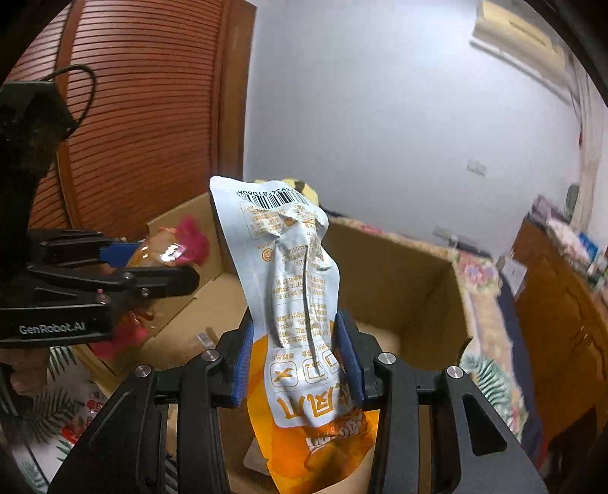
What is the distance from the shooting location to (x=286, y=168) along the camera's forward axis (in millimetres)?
1980

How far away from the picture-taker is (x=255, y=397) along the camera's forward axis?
0.267ft

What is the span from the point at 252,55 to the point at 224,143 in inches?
51.99

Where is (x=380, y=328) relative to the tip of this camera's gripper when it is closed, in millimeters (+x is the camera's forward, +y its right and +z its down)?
(152, 108, 64)

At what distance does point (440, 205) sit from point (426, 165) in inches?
13.32

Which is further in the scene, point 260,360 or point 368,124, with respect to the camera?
point 368,124

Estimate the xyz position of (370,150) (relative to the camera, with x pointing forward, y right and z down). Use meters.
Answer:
(1.622, 0.558, -0.782)

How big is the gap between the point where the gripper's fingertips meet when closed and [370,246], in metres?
0.139

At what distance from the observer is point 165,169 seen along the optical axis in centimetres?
76.7

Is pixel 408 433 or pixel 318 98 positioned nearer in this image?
pixel 408 433

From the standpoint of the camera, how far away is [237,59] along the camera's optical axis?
1.362 meters

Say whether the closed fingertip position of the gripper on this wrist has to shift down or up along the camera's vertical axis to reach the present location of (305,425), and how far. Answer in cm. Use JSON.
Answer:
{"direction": "down", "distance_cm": 3.3}

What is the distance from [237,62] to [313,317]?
2074 millimetres

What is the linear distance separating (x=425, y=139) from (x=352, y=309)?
167.6 centimetres

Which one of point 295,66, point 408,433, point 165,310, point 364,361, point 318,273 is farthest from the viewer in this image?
point 295,66

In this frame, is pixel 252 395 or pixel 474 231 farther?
pixel 474 231

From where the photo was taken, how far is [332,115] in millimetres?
1590

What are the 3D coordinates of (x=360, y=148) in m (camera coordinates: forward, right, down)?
(1.645, 0.486, -0.802)

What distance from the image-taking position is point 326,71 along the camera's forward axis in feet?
4.627

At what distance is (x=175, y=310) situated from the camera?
0.262 metres

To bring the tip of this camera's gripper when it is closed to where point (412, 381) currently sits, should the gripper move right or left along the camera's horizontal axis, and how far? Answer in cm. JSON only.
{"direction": "right", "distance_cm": 3.6}

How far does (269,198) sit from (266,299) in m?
0.053

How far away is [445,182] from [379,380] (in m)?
1.889

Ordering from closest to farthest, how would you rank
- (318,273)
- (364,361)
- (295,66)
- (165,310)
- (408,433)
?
(408,433)
(364,361)
(318,273)
(165,310)
(295,66)

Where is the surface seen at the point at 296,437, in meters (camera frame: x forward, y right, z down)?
(0.073, -0.001, 0.075)

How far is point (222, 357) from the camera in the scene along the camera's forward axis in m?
0.076

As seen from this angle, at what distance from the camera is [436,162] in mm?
1440
